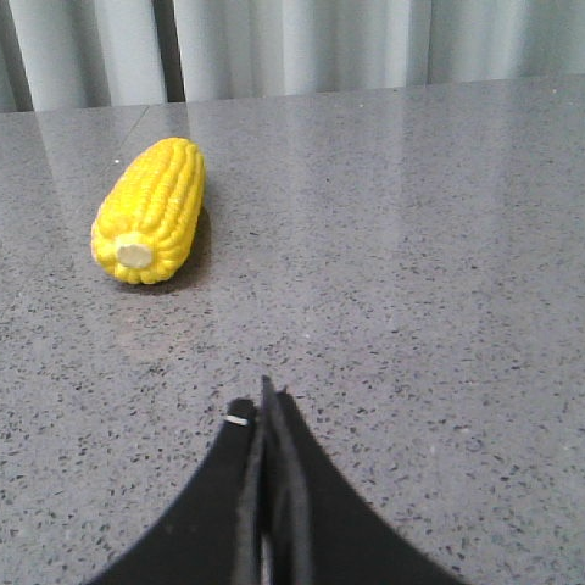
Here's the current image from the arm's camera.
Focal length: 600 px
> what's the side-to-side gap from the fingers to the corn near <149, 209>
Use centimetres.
I'd say 5.5cm to the left.
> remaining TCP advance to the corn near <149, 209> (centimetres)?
I'd say 18.9cm.
